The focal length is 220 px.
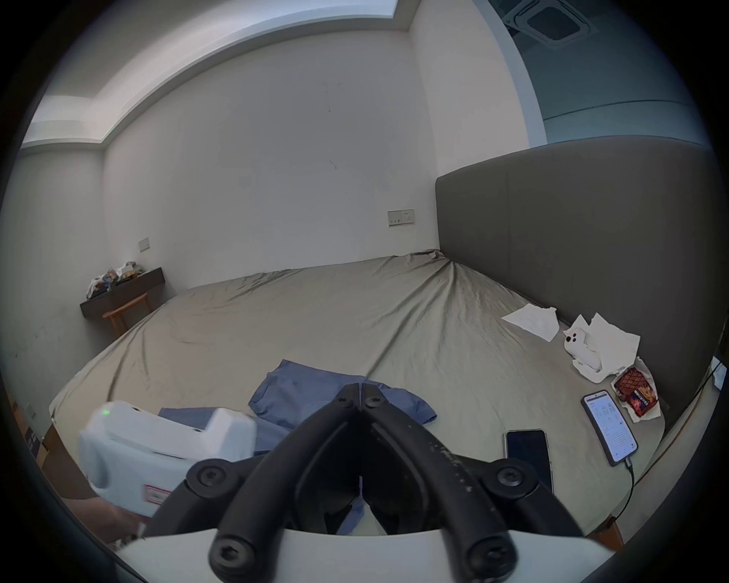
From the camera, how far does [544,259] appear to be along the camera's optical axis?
1.601ft

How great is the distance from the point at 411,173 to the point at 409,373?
1.262 metres

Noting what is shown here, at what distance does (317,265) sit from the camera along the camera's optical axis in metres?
1.417

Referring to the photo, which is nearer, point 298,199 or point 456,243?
point 456,243

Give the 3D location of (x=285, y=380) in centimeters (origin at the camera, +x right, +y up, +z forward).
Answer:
(-16.5, -18.3, 40.6)

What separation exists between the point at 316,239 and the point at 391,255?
1.676 feet

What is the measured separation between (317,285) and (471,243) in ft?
2.527

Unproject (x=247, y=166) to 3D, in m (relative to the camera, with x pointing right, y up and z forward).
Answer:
(-0.782, 0.841, 1.141)

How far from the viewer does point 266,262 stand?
1.382 m

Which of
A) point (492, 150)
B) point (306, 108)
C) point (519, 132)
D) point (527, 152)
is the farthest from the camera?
point (306, 108)

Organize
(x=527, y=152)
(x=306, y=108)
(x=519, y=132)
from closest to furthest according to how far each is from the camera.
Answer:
(x=527, y=152) < (x=519, y=132) < (x=306, y=108)

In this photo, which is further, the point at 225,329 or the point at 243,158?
the point at 243,158

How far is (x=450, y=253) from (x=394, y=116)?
977 millimetres

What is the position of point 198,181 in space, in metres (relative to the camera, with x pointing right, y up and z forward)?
(-1.206, 0.804, 1.125)

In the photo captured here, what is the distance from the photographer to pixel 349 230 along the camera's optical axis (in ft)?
4.436

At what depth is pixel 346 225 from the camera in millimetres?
1340

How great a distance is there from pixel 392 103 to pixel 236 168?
1131mm

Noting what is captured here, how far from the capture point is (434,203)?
1315 mm

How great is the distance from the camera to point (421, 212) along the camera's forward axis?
133.5 cm

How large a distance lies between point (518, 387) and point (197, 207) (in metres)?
1.926

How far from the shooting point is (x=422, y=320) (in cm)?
60.3

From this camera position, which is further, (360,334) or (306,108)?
(306,108)

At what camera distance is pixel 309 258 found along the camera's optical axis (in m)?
1.395
